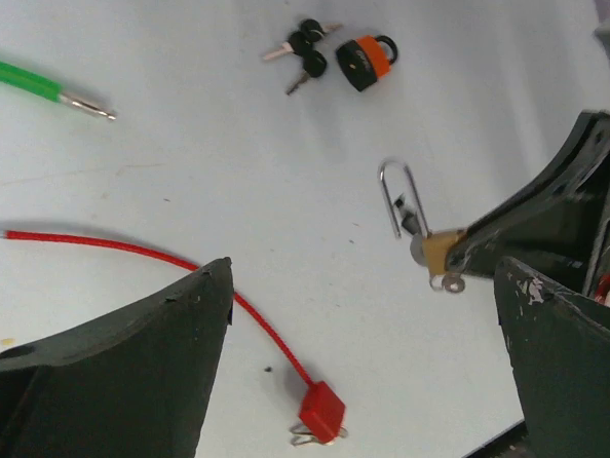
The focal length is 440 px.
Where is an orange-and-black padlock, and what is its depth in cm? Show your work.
Location: (366, 63)
Opposite edges: (356, 39), (381, 76)
Size in pixels = sqrt((381 - 356)^2 + (76 - 39)^2) = 45 px
True size: about 4.1 cm
Distance from the camera = focal length * true size / size in pixels = 440 * 4.1 / 45 = 40.1 cm
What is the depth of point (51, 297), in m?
0.27
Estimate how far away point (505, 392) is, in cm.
47.4
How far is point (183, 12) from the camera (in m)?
0.35
